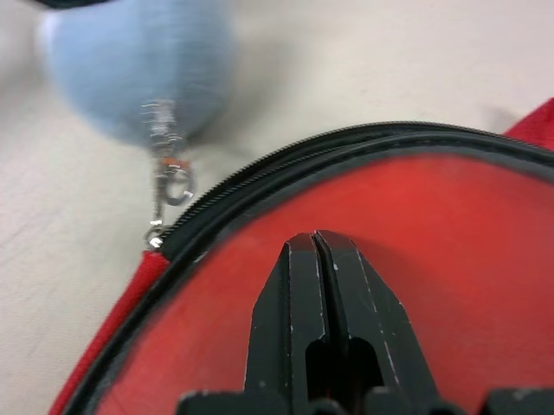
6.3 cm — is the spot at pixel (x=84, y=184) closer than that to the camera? no
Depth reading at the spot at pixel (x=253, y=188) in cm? approximately 11.3 cm
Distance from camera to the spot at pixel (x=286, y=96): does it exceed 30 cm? no
